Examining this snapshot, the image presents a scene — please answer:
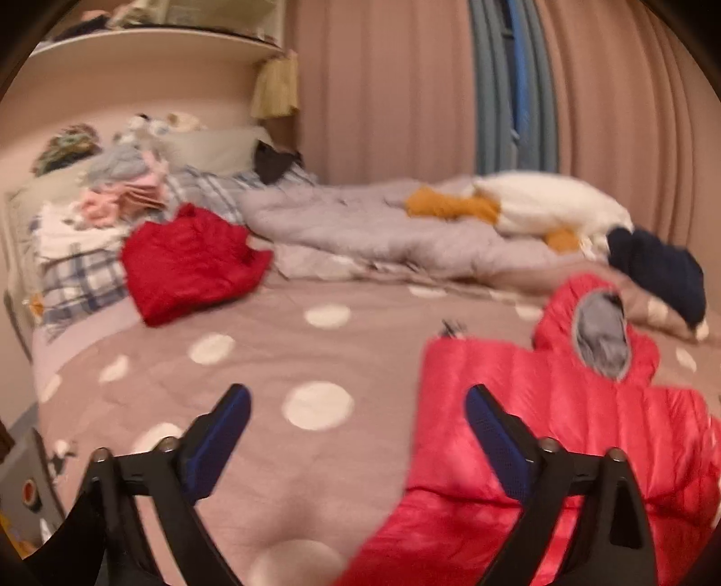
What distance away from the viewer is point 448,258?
0.472 meters

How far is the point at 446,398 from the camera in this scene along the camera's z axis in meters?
0.198

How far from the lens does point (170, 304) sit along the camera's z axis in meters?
0.371

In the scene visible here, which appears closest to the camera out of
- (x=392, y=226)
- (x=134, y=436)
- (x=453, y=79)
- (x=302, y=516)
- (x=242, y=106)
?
(x=302, y=516)

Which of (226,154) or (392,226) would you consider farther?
(226,154)

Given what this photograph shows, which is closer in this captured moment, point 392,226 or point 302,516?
point 302,516

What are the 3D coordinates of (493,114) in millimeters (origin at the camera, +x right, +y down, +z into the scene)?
(551, -800, 837)

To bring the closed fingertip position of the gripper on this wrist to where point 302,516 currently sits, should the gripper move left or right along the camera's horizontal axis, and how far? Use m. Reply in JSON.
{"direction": "left", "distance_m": 0.040}

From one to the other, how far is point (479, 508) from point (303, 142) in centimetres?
159.0

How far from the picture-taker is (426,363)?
239 millimetres

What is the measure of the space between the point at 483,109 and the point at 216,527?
1368 millimetres

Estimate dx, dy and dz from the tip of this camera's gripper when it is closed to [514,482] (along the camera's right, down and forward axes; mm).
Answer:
(46, 17, -69)

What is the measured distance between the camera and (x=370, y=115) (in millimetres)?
1097

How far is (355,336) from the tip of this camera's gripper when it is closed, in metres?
0.226

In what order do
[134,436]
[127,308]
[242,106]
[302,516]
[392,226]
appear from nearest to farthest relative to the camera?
[302,516], [134,436], [127,308], [392,226], [242,106]

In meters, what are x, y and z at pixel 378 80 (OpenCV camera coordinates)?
(0.093, -1.074, 0.979)

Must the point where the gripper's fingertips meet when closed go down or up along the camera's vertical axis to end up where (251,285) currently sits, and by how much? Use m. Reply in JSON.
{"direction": "up", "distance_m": 0.076}

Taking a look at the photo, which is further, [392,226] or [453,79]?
[453,79]

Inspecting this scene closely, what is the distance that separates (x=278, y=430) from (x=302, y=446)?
0.030 m

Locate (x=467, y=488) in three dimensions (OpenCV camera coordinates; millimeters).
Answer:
(70, 115, 142)

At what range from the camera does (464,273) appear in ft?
1.481

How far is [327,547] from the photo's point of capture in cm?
13.5

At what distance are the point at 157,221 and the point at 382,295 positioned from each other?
0.597 m

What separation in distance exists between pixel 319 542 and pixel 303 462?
0.238 feet

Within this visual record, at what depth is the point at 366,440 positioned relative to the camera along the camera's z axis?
22.2 centimetres

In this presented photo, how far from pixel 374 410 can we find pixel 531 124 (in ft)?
3.957

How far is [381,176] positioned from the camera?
1.237 meters
